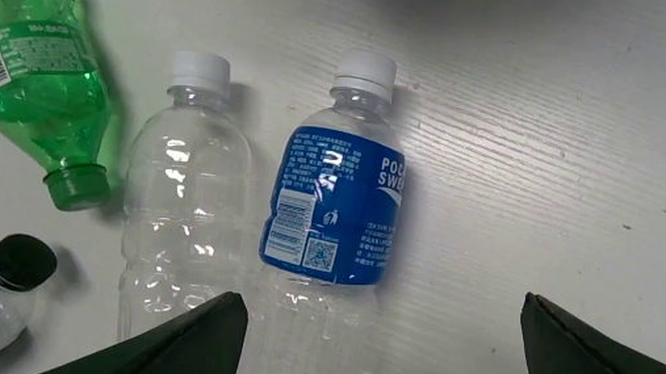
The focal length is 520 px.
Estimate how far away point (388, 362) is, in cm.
29.6
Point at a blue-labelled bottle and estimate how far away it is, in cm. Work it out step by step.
Location: (330, 227)
Edge pixels: (260, 243), (383, 271)
Span in the image = sqrt((383 - 260)^2 + (271 - 243)^2) = 126 px
True span ≈ 6.1 cm
Depth = focal length * true span / span in the image = 520 * 6.1 / 126 = 25.2 cm
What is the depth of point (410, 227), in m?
0.293
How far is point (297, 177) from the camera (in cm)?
23.8
